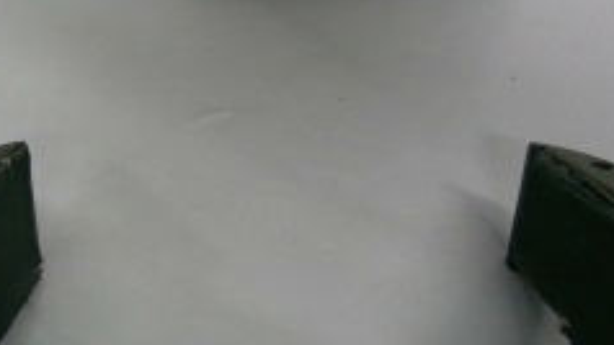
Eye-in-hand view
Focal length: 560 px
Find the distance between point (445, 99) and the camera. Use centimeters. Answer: 11.9 cm or so.
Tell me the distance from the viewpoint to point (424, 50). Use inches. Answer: About 4.9 in from the camera.
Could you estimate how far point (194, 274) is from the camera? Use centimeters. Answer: The depth is 9.8 cm.
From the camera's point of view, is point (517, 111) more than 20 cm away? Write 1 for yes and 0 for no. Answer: 0
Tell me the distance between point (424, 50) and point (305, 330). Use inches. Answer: I'd say 2.5 in.
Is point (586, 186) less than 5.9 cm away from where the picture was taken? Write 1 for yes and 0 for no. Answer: 0
